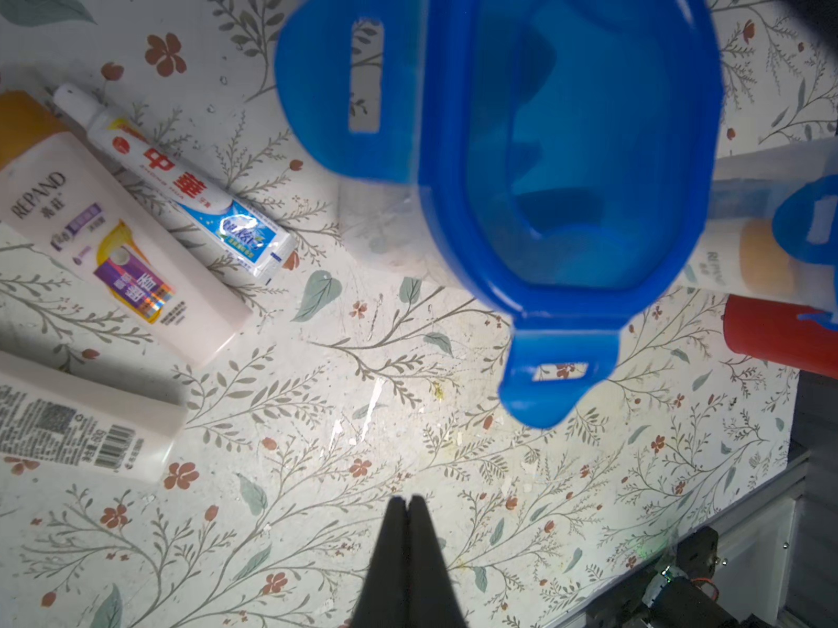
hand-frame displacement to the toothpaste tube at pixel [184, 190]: Left 9.9 cm; up 6.3 cm; forward 10.4 cm
